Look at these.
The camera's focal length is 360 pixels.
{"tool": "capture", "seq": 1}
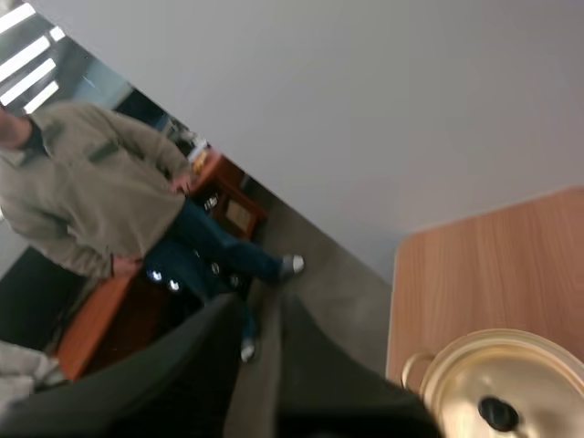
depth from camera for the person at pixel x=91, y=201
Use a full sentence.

The camera's distance to the person at pixel x=91, y=201 comes out to 1146 millimeters.

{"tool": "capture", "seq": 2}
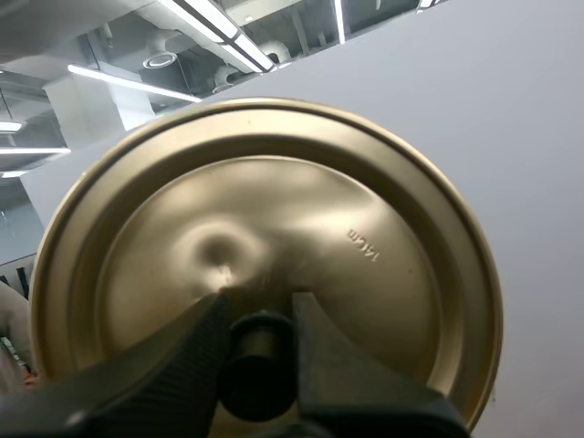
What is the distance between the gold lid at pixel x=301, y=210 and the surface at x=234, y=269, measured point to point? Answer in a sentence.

Measured point to point, the gold lid at pixel x=301, y=210 and the surface at x=234, y=269 are 36 millimeters apart.

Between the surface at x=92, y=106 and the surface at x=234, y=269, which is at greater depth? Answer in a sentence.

Of the surface at x=92, y=106 and the surface at x=234, y=269, the one with the larger depth is the surface at x=92, y=106.

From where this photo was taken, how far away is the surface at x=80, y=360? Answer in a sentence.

The picture puts the surface at x=80, y=360 at a depth of 142 millimeters.

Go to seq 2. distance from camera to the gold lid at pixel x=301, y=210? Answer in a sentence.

The distance between the lens and the gold lid at pixel x=301, y=210 is 142 millimeters.

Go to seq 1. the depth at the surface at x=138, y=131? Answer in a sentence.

The estimated depth of the surface at x=138, y=131 from the camera is 1257 millimeters.

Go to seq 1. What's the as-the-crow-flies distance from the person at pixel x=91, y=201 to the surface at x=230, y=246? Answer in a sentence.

A straight line from the person at pixel x=91, y=201 to the surface at x=230, y=246 would be 706 millimeters long.

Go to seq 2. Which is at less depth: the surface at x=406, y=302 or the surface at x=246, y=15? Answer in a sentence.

For the surface at x=406, y=302 versus the surface at x=246, y=15, closer to the camera is the surface at x=406, y=302.

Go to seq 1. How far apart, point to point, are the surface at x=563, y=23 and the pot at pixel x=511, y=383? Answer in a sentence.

As the crow flies, the surface at x=563, y=23 to the pot at pixel x=511, y=383 is 372 millimeters.

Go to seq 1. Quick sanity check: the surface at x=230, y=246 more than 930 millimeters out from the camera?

yes

